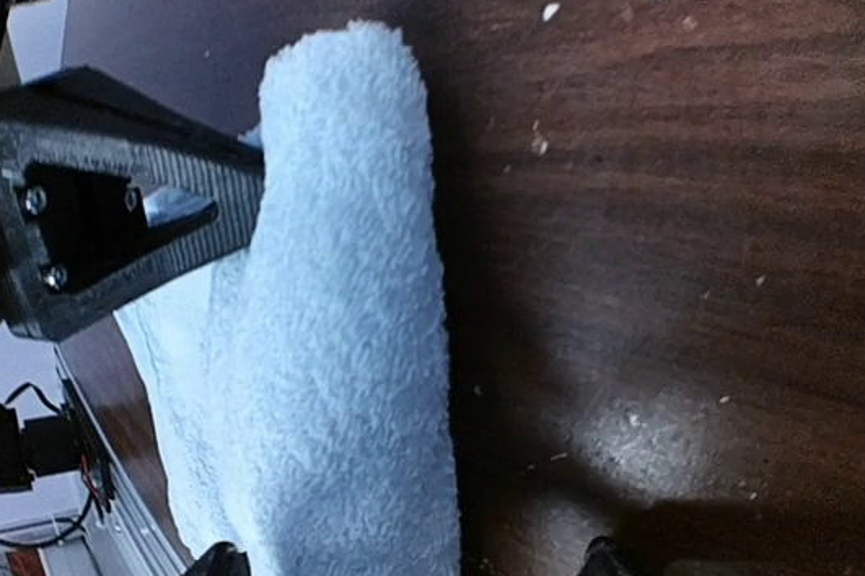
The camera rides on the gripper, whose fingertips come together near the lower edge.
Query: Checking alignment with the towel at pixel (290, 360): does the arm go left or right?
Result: Left, as far as I can tell.
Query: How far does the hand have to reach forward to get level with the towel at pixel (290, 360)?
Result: I'd say 22 mm.
